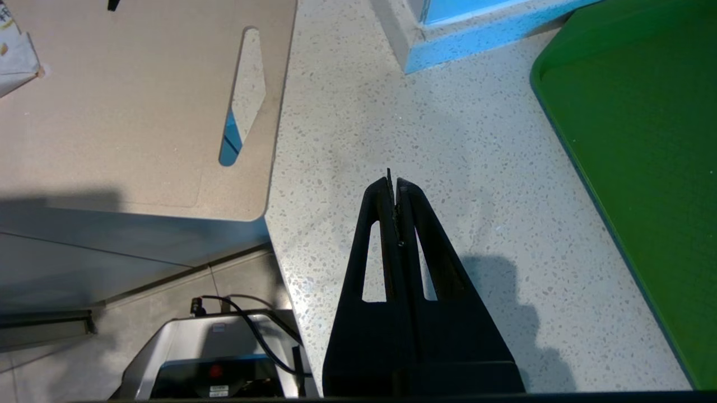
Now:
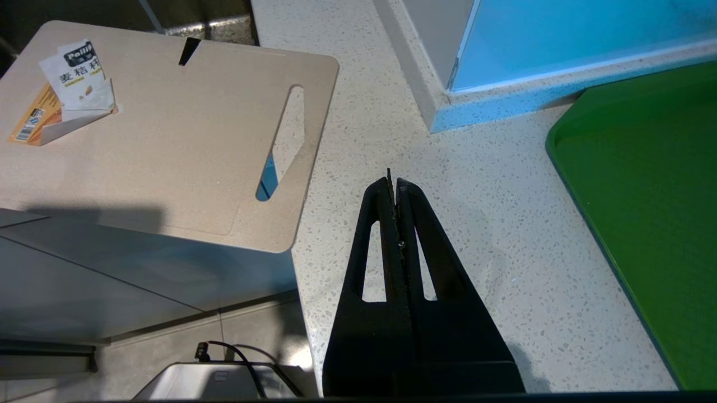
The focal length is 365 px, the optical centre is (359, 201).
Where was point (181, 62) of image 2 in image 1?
[110, 7]
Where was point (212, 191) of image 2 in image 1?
[170, 159]
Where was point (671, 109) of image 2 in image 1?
[665, 27]
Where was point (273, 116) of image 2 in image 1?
[228, 67]
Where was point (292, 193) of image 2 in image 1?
[258, 154]
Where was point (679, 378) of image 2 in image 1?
[656, 309]
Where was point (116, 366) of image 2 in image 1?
[115, 326]
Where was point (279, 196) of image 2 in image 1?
[244, 159]
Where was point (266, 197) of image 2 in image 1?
[231, 161]
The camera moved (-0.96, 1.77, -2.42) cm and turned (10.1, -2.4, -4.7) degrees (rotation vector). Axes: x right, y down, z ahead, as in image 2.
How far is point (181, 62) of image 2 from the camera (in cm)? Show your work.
Same point in image 1: (110, 7)
Lens distortion: small
With the camera's turn undone = (110, 7) rotated by (-10.1, 2.4, 4.7) degrees = (162, 70)
Parallax in x = 162 − 181 = -19 px
Pixels from centre = 162 − 359 = -197 px
Depth = (focal length × move right − pixels from centre × move ahead) / parallax = (365 × (-0.96) − (-197) × (-2.42)) / (-19) = (-350.4 − 476.74) / (-19) = -827.14 / (-19) = 43.5 cm
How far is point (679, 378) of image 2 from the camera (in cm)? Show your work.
Same point in image 1: (656, 309)
Lens distortion: small
With the camera's turn undone = (656, 309) rotated by (-10.1, 2.4, 4.7) degrees = (694, 418)
Parallax in y = 418 − 378 = 40 px
Pixels from centre = 418 − 201 = 217 px
Depth = (focal length × move down − pixels from centre × move ahead) / parallax = (365 × 1.77 − 217 × (-2.42)) / 40 = (646.05 − (-525.14)) / 40 = 1171.19 / 40 = 29.3 cm
